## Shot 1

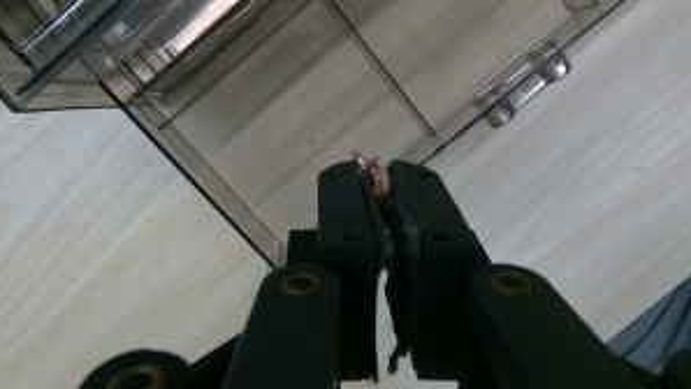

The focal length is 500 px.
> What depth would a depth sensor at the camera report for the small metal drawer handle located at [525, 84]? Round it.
About 7 in from the camera.
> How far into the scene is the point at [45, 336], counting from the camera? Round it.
About 9 in from the camera.
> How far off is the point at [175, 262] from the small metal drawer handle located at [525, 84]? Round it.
Straight line: 6 in.
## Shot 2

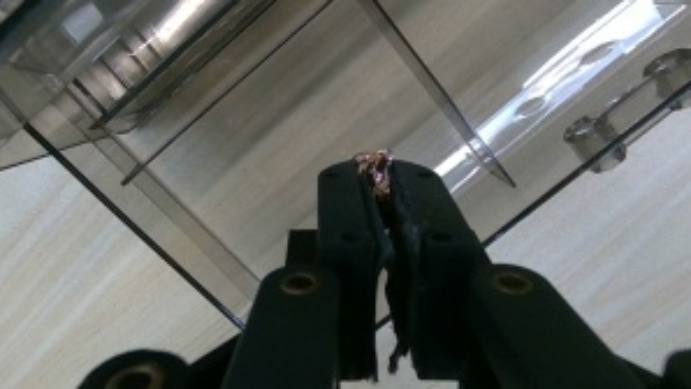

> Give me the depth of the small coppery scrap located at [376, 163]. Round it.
Estimated at 5 in.
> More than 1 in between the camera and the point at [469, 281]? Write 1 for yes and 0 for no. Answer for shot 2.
1
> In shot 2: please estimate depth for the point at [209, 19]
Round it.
Roughly 6 in.
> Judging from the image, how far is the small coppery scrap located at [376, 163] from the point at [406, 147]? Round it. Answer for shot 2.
Roughly 2 in in a straight line.
